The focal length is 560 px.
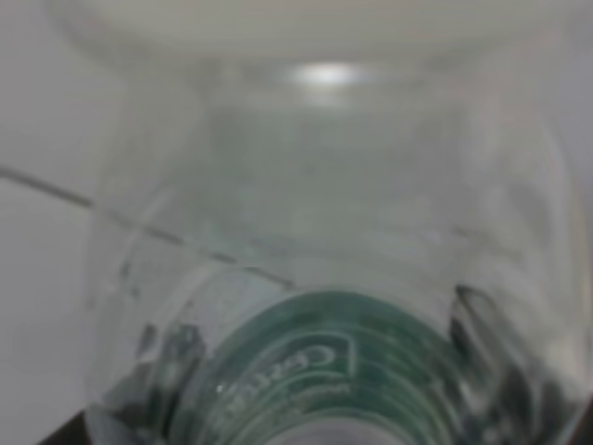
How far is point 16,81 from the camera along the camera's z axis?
0.275 m

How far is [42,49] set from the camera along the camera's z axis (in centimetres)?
27.9

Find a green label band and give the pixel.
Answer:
[323, 362]

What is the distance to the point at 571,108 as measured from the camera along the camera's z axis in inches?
11.70

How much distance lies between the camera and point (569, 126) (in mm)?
298
